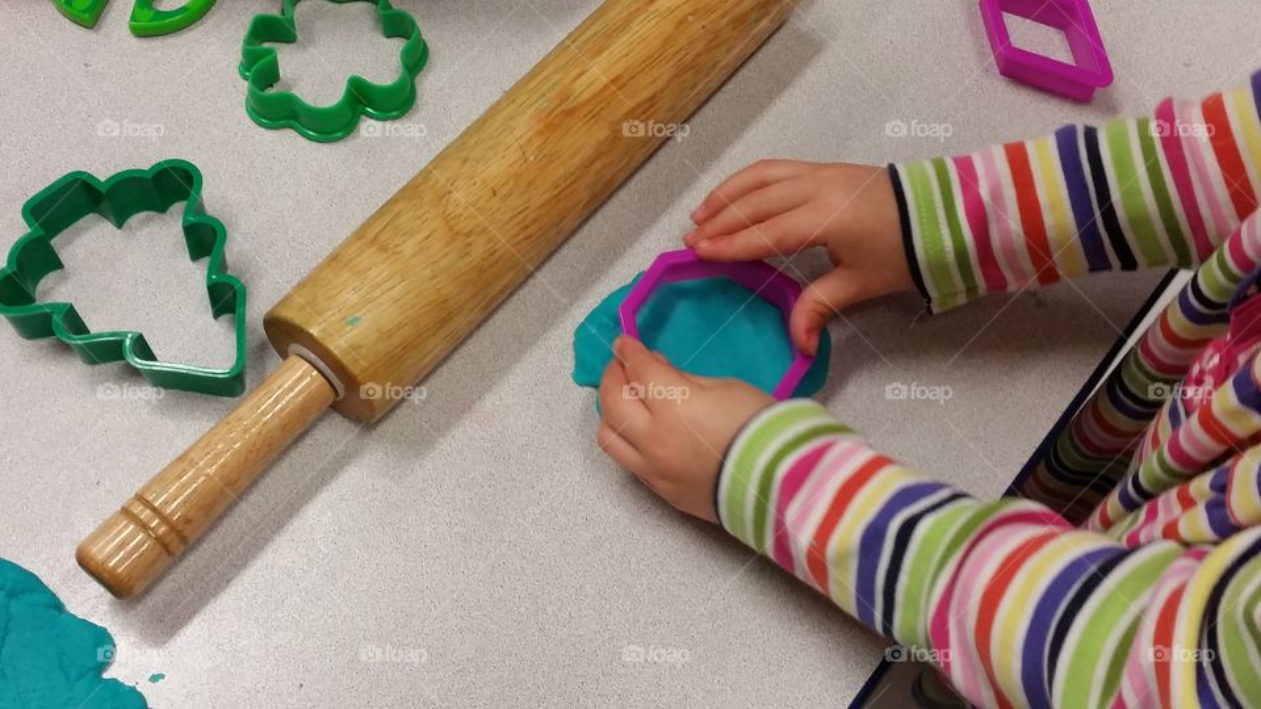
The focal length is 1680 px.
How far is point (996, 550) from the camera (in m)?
0.602
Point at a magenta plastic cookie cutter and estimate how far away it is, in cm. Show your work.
Position in the image: (733, 271)
Endpoints: (644, 273), (812, 357)
Size in the image = √((812 - 644)² + (357 - 273)²) = 188 px
True size ≈ 7.9 cm
Depth = focal length · true size / size in the image = 1680 · 7.9 / 188 = 70.6 cm
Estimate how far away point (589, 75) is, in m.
0.707
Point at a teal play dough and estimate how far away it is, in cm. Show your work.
Position in the image: (700, 336)
Endpoints: (579, 326), (829, 347)
Size in the image = √((829 - 579)² + (347 - 326)²) = 251 px
True size ≈ 10.5 cm
Depth = focal length · true size / size in the image = 1680 · 10.5 / 251 = 70.3 cm
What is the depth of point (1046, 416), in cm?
71.0
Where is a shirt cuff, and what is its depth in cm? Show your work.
Position in the image: (766, 464)
Endpoints: (725, 528), (808, 399)
Size in the image = √((808 - 725)² + (528 - 399)²) = 153 px
True size ≈ 5.9 cm
Depth = focal length · true size / size in the image = 1680 · 5.9 / 153 = 64.8 cm
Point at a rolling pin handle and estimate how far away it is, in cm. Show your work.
Position in the image: (204, 479)
Endpoints: (96, 579), (322, 374)
Size in the image = √((322 - 96)² + (579 - 374)²) = 305 px
True size ≈ 11.7 cm
Depth = focal length · true size / size in the image = 1680 · 11.7 / 305 = 64.4 cm
